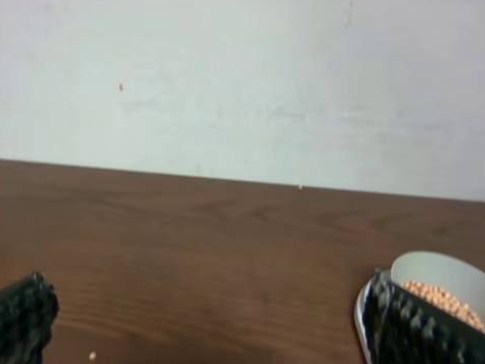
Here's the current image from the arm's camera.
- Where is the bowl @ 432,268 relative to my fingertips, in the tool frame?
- 9.9 inches to the right; 7.3 inches down; 8.9 inches forward
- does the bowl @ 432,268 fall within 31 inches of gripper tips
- yes
